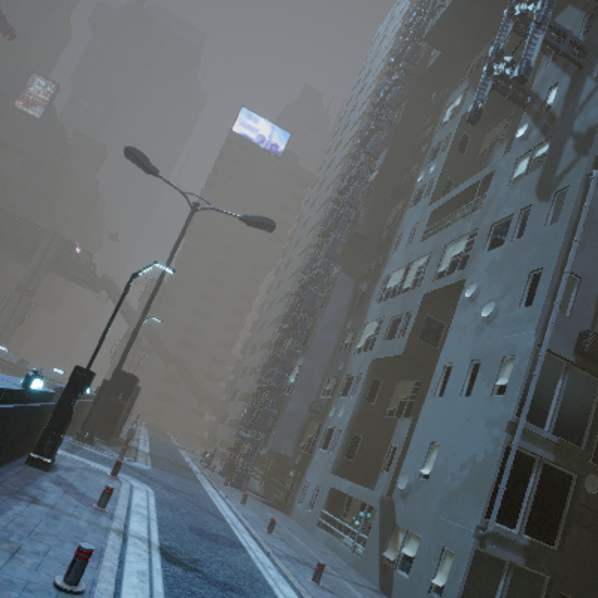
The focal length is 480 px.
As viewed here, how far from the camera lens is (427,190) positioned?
2830cm

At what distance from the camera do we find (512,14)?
22116 mm

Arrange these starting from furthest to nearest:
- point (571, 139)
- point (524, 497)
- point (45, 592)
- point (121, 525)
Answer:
point (571, 139) > point (524, 497) > point (121, 525) > point (45, 592)

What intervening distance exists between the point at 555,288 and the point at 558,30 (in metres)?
10.4

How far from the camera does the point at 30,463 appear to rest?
40.5 feet

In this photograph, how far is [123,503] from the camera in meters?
12.4

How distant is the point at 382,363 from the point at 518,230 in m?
8.98

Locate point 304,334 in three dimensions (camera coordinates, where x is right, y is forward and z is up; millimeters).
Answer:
(361, 32235, -2595)

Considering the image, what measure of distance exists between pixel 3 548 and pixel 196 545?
551 centimetres

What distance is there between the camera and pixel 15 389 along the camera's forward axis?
33.7ft

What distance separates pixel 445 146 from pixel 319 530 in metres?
22.1

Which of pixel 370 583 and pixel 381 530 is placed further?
pixel 381 530

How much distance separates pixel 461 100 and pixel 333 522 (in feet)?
82.1

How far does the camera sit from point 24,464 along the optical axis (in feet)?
40.5

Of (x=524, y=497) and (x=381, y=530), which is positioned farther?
(x=381, y=530)

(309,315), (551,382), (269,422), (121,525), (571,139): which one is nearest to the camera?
(121,525)

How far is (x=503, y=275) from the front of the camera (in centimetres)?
1719

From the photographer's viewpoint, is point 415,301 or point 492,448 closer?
point 492,448

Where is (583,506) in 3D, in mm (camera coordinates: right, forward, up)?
(9197, 15084, -6764)

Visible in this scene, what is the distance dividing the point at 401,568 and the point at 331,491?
23.5 ft

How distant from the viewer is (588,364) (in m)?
14.5

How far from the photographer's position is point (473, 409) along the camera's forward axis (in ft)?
49.2

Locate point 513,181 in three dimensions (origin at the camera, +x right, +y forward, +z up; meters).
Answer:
(8.46, 20.07, 4.49)
